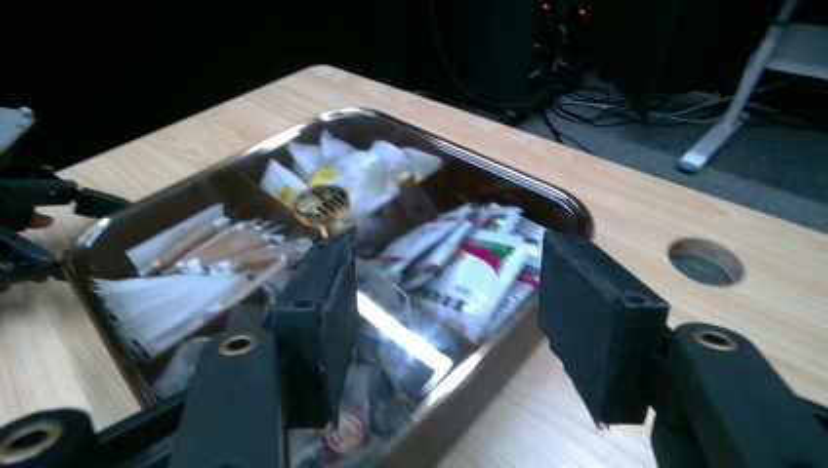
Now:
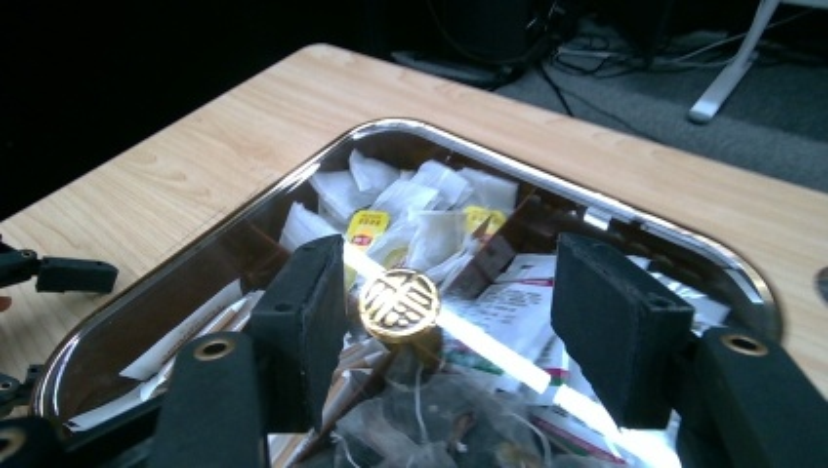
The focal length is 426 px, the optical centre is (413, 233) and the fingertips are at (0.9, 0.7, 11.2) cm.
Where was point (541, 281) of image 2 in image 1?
[445, 220]
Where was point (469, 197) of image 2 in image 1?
[405, 166]
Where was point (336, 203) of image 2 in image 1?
[305, 164]
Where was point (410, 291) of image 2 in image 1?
[332, 198]
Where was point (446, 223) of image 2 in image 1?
[380, 177]
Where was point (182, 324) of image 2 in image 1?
[174, 230]
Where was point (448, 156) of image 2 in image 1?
[395, 139]
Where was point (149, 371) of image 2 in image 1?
[146, 261]
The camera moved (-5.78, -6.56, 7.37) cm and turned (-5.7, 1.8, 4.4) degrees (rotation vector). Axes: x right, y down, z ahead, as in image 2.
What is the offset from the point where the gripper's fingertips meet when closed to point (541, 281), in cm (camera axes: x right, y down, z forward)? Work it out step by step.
Match in image 1: (445, 220)
Lens distortion: small
With the camera's turn undone = (445, 220) rotated by (5.7, -1.8, -4.4) degrees = (429, 175)
Disparity in x = 429 − 541 = -112 px
Pixels from centre = 429 − 413 = 16 px
Depth = (focal length × move right − pixels from centre × move ahead) / disparity = (426 × (-5.78) − 16 × 7.37) / (-112) = (-2462.28 − 117.92) / (-112) = -2580.2 / (-112) = 23.0 cm
Right of the camera = (x − centre x) × depth / focal length = (541 − 413) × 23.0 / 426 = 6.9 cm
Down from the camera = (y − centre y) × depth / focal length = (281 − 233) × 23.0 / 426 = 2.6 cm
From the fingertips = (right, down, depth) − fingertips = (6.9, 2.6, 23.0) − (0.9, 0.7, 11.2) = (6.0, 1.9, 11.8) cm
If I closed now, would that point be between the fingertips? no
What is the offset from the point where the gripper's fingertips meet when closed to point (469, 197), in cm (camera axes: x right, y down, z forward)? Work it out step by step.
Match in image 1: (405, 166)
Lens distortion: small
With the camera's turn undone = (405, 166) rotated by (5.7, -1.8, -4.4) degrees = (384, 123)
Disparity in x = 384 − 469 = -85 px
Pixels from centre = 384 − 413 = -29 px
Depth = (focal length × move right − pixels from centre × move ahead) / disparity = (426 × (-5.78) − (-29) × 7.37) / (-85) = (-2462.28 − (-213.73)) / (-85) = -2248.55 / (-85) = 26.5 cm
Right of the camera = (x − centre x) × depth / focal length = (469 − 413) × 26.5 / 426 = 3.5 cm
Down from the camera = (y − centre y) × depth / focal length = (197 − 233) × 26.5 / 426 = -2.2 cm
From the fingertips = (right, down, depth) − fingertips = (3.5, -2.2, 26.5) − (0.9, 0.7, 11.2) = (2.6, -2.9, 15.3) cm
If I closed now, would that point be between the fingertips? no
